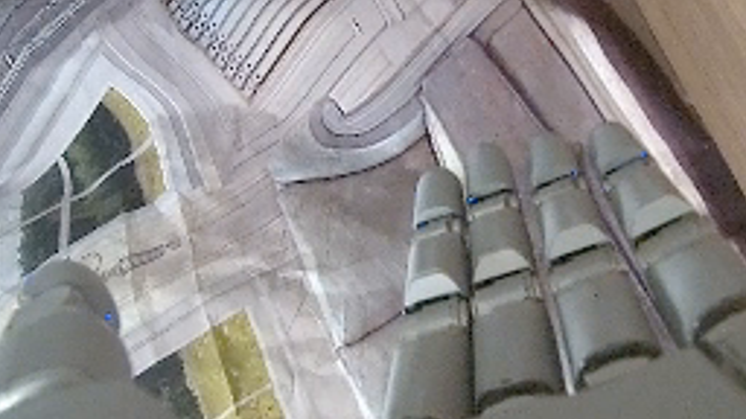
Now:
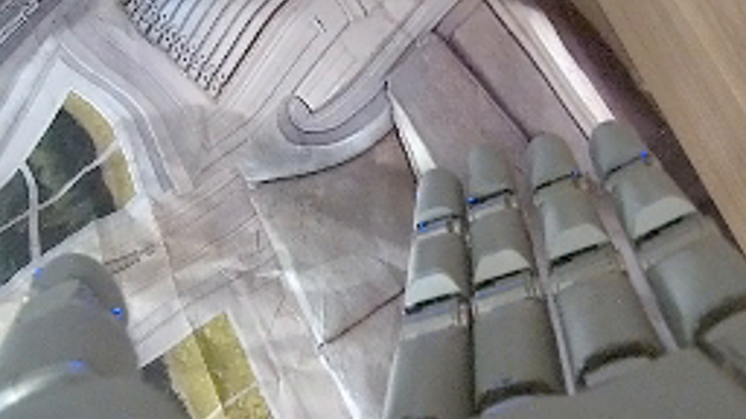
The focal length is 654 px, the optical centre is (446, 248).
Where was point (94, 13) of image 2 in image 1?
[138, 10]
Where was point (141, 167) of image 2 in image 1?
[173, 163]
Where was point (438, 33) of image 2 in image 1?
[475, 38]
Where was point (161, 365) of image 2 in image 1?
[176, 360]
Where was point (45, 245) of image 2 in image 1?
[73, 236]
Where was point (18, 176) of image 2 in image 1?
[55, 168]
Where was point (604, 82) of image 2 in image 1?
[646, 94]
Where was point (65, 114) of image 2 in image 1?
[103, 110]
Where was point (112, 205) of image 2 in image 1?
[141, 199]
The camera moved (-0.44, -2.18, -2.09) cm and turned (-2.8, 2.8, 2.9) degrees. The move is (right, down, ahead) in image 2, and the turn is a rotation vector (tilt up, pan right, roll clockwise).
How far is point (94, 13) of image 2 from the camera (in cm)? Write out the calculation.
Same point in image 1: (138, 10)
Lens distortion: small, but non-square pixels can throw off triangulation
Depth ≈ 70.9 cm
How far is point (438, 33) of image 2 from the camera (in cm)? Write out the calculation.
Same point in image 1: (475, 38)
Lens distortion: small, but non-square pixels can throw off triangulation
Depth ≈ 62.0 cm
